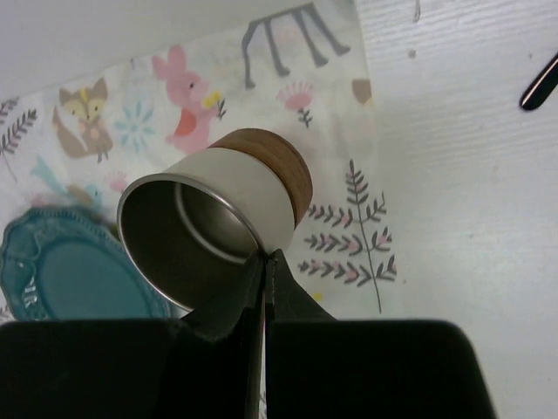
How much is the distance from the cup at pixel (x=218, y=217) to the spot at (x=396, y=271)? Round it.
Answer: 14 centimeters
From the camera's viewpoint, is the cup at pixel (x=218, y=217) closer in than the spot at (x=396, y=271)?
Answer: yes
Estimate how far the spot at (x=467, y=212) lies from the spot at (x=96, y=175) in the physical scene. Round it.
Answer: 29 centimeters
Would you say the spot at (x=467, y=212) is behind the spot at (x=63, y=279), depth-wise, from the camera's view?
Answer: no
